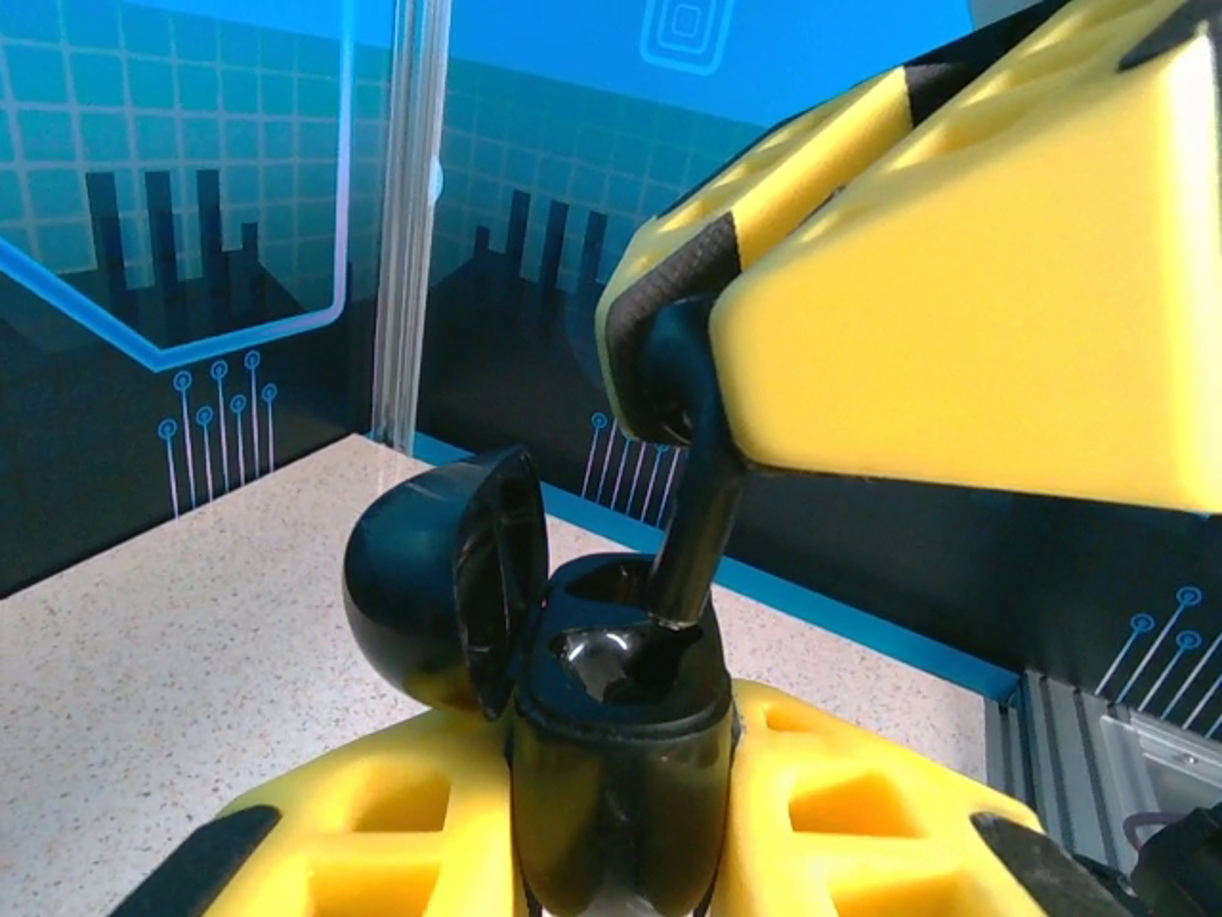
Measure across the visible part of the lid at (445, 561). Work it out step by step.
True size ≈ 2.6 cm
Endpoints: (445, 467), (445, 707)
Size in pixels = 707 − 467 = 240 px
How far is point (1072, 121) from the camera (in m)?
0.051
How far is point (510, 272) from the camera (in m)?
0.786
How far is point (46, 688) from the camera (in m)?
0.481
